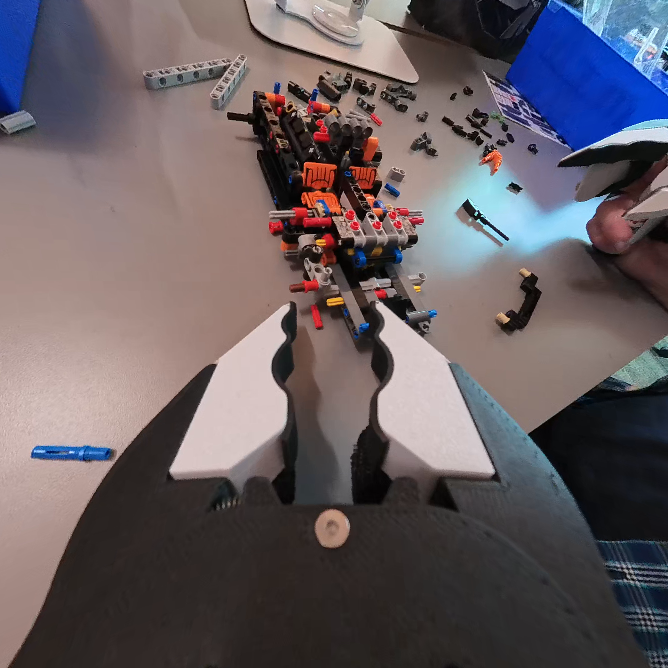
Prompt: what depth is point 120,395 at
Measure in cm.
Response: Maybe 12.7 cm.

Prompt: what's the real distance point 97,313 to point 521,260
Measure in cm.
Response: Around 34.0 cm.

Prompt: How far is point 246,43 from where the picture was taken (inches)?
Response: I'd estimate 11.5 in.

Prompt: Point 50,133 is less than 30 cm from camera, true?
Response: yes

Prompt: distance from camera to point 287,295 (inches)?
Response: The camera is 7.0 in from point 287,295.

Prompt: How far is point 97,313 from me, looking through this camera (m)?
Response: Around 0.138 m.

